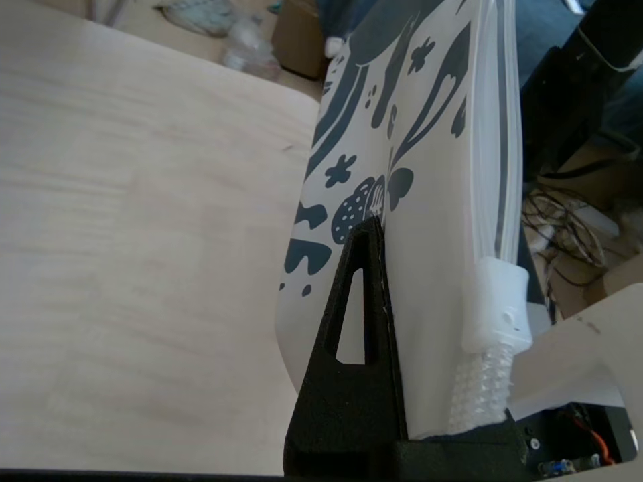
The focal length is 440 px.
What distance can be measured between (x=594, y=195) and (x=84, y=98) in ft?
7.107

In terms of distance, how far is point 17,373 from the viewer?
0.183 meters

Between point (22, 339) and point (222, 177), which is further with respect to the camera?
point (222, 177)

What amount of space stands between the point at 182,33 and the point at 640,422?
171.3cm

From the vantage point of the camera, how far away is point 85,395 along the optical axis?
0.187 meters

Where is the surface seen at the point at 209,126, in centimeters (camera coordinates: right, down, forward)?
(-7.6, -7.8, 30.0)

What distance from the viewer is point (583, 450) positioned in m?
0.428

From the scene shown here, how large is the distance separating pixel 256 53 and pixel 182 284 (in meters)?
1.481

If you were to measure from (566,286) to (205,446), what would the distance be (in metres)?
1.680

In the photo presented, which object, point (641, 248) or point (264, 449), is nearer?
point (264, 449)

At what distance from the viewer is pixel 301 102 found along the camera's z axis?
1.151 ft

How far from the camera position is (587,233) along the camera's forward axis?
1750 mm

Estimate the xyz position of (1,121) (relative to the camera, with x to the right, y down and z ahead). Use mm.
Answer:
(-176, -66, 246)

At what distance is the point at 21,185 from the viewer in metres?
0.230

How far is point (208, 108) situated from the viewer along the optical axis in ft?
1.015

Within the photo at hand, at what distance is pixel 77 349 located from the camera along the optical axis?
196 millimetres

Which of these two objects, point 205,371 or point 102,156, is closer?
point 205,371
